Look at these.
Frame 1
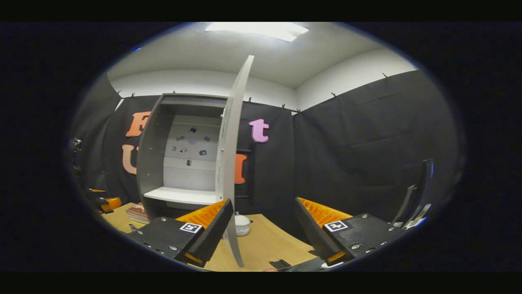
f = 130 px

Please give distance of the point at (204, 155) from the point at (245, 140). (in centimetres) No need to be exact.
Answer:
19
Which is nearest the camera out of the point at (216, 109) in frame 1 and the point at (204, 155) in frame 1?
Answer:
point at (216, 109) in frame 1
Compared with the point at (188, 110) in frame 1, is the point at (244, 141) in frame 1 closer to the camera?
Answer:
No.
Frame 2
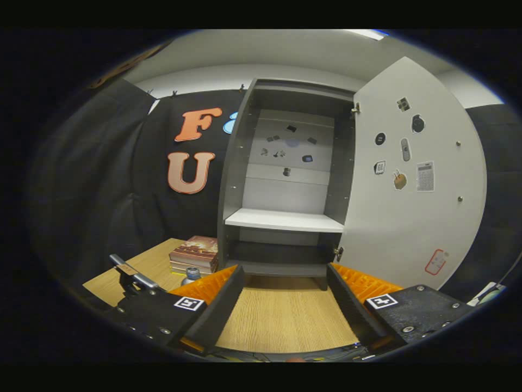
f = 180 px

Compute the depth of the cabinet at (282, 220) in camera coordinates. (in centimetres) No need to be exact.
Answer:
23
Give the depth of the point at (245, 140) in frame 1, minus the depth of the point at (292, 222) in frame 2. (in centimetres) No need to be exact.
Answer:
24
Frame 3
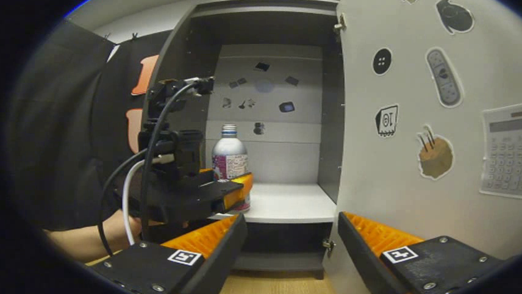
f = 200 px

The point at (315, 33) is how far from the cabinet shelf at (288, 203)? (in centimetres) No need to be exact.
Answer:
21
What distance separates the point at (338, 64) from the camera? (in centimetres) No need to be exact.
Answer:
18
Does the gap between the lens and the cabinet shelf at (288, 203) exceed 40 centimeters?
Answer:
No.
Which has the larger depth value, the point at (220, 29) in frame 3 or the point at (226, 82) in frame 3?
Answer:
point at (226, 82) in frame 3
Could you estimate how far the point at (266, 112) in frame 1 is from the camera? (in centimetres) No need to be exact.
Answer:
52
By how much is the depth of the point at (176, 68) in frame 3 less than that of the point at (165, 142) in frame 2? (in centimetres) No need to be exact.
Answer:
32
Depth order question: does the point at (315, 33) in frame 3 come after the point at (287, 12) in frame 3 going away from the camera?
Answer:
Yes.
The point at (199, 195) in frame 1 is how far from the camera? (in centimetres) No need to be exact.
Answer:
23
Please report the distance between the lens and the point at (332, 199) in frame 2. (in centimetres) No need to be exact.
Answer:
26
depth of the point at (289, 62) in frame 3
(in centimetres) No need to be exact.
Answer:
23
